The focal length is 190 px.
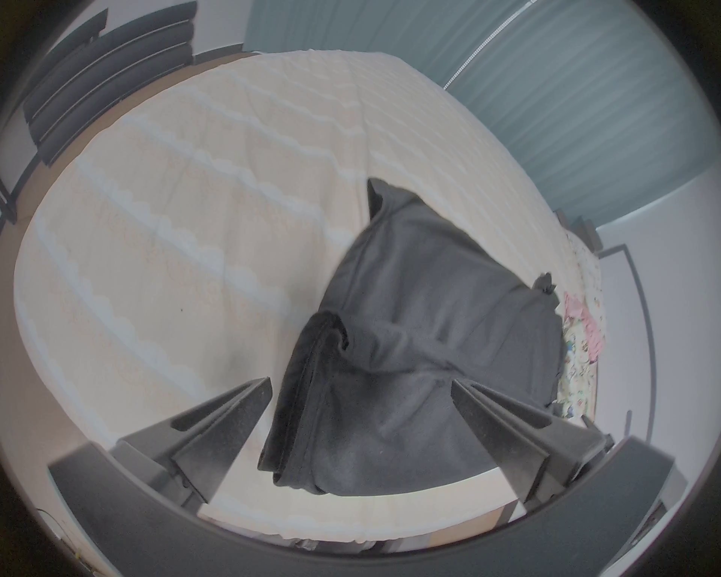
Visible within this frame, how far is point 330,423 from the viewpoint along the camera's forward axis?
0.112 m

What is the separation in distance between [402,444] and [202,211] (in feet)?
0.792

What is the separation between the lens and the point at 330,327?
133 millimetres

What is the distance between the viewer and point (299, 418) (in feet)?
0.348

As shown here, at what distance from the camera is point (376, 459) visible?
11.6 centimetres

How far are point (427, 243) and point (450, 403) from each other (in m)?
0.156

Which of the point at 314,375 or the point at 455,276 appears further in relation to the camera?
the point at 455,276

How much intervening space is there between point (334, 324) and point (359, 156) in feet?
0.646

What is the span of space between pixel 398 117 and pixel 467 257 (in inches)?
11.87

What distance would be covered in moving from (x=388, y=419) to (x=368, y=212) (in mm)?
180

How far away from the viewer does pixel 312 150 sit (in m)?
0.183

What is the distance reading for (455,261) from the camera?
201 millimetres

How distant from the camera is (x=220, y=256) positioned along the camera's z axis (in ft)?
0.395

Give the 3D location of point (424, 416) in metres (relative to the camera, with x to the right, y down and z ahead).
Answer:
(0.056, 0.108, 0.143)

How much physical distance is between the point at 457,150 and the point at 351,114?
0.893 ft

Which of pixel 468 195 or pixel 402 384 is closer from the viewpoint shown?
pixel 402 384

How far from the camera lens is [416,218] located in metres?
0.185

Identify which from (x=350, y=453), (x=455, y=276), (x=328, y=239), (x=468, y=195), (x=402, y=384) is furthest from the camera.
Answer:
(x=468, y=195)

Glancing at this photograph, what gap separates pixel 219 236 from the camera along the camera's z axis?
0.123m

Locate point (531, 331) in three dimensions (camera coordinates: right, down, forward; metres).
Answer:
(0.308, 0.076, 0.274)

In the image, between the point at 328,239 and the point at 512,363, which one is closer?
the point at 328,239

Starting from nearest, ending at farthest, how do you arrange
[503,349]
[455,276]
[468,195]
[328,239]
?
[328,239], [455,276], [503,349], [468,195]

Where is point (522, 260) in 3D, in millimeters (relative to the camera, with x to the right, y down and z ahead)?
(341, -58, 334)
